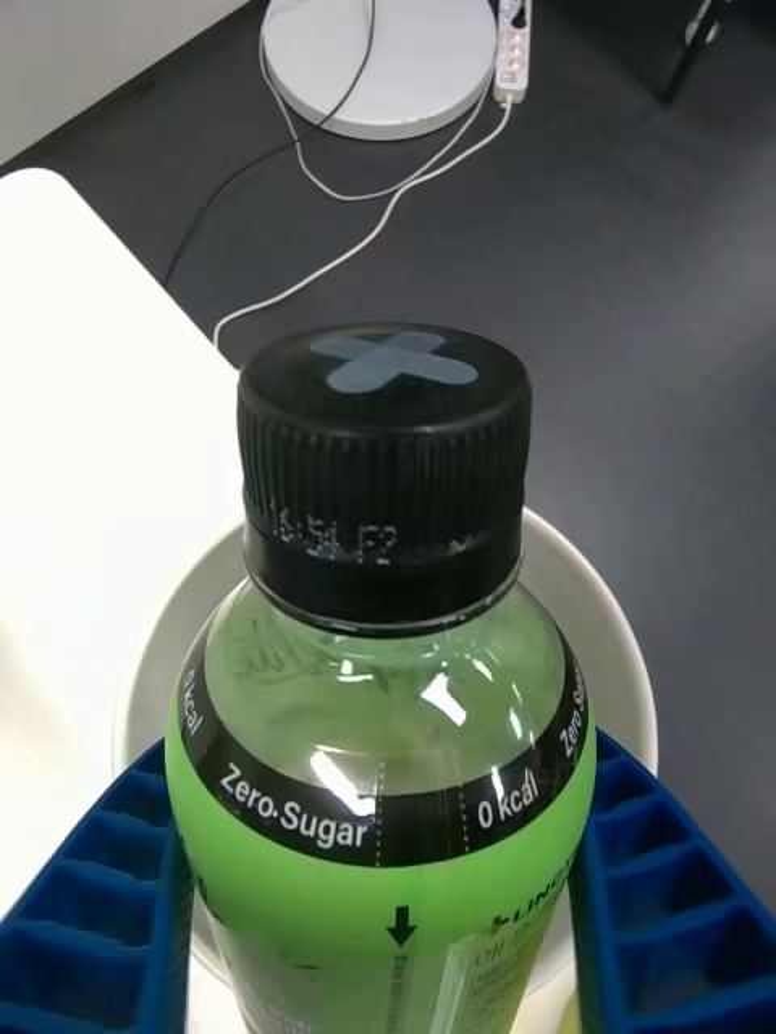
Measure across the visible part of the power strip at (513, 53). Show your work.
Actual size: about 8.0 cm
Endpoints: (497, 52), (529, 54)
Size in the image = sqrt((529 - 497)^2 + (54 - 52)^2) = 32 px
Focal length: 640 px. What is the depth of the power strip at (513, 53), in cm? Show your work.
Depth = focal length * actual size / size in the image = 640 * 8.0 / 32 = 160.0 cm
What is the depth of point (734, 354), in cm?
133.5
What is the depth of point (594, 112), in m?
1.534
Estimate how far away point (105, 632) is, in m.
0.481
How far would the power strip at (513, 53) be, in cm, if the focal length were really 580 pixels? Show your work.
Depth = focal length * actual size / size in the image = 580 * 8.0 / 32 = 145.0 cm
